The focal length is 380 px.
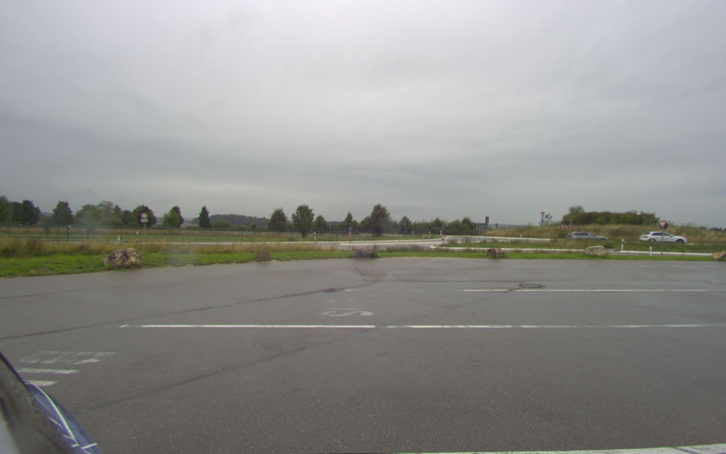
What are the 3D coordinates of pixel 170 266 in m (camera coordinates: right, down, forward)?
(-6.46, 1.39, 13.04)

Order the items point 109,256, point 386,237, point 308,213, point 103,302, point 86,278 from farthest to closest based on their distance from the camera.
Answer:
point 386,237 → point 308,213 → point 109,256 → point 86,278 → point 103,302

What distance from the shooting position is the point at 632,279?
11.6 meters

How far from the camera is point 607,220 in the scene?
220 ft

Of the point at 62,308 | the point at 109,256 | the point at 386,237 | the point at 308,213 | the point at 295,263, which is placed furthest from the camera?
the point at 386,237

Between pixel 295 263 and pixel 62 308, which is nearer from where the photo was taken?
pixel 62 308

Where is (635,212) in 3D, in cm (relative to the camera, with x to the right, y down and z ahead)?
(5009, -235, 6806)

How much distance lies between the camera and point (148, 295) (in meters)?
8.30

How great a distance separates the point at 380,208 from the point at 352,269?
50.2 m

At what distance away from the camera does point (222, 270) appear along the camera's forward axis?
12.8m

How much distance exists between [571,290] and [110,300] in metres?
10.7

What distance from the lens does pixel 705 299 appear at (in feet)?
28.0

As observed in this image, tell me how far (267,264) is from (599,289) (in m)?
11.0

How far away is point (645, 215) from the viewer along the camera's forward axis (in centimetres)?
6799

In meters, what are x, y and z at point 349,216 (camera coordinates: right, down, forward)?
(-1.61, -1.89, 76.45)

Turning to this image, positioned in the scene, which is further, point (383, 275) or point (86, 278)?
point (383, 275)

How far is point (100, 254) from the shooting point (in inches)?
546

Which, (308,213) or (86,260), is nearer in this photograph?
(86,260)

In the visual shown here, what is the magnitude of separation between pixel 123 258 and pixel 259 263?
4.80 metres

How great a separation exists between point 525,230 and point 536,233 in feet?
13.8

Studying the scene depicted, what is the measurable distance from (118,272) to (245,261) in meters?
4.48

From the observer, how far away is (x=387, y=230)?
6315 centimetres

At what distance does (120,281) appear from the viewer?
9.93 m
